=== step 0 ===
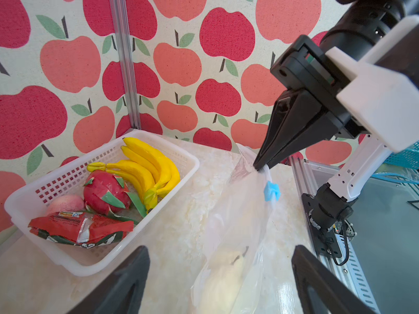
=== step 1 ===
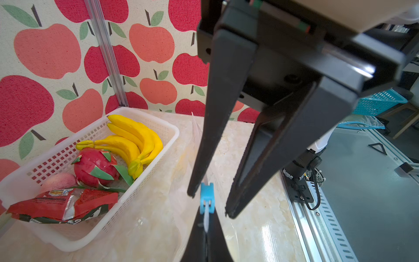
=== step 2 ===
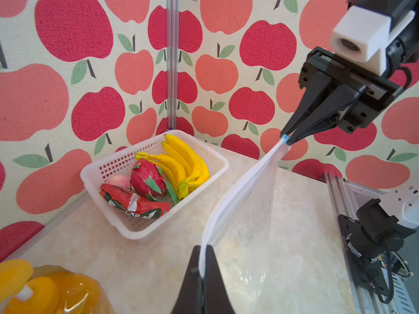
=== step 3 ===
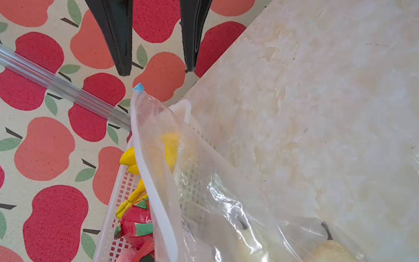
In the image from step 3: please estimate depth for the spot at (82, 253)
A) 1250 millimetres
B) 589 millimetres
B
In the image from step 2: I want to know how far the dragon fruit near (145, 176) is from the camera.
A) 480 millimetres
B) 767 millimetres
A
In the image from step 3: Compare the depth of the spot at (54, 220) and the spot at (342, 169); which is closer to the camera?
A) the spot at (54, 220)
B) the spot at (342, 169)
B
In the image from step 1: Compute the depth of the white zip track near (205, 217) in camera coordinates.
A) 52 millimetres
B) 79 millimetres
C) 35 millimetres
B
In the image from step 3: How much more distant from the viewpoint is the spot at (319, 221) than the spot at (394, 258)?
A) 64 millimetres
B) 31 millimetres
A
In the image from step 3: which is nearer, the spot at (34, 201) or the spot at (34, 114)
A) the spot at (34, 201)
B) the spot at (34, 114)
A
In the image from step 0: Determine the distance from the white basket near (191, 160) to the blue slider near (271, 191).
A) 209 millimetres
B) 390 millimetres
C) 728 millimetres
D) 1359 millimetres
B
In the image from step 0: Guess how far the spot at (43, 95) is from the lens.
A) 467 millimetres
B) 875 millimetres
A
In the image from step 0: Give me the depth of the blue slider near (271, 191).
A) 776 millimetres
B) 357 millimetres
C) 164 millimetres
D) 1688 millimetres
C
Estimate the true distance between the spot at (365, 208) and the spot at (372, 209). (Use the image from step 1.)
23 millimetres
